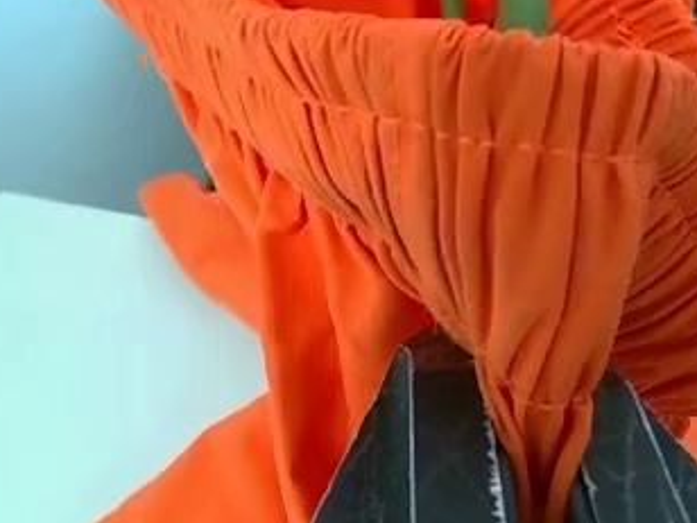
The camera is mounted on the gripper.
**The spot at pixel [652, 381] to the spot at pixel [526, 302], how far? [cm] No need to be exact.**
3 centimeters

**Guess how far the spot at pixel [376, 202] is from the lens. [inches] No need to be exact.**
3 inches

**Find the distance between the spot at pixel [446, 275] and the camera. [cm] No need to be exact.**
7 centimeters

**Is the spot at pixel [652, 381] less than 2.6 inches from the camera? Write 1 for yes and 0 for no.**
0

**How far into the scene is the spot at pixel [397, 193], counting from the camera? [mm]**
66 millimeters

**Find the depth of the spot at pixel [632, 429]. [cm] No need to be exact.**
6 centimeters

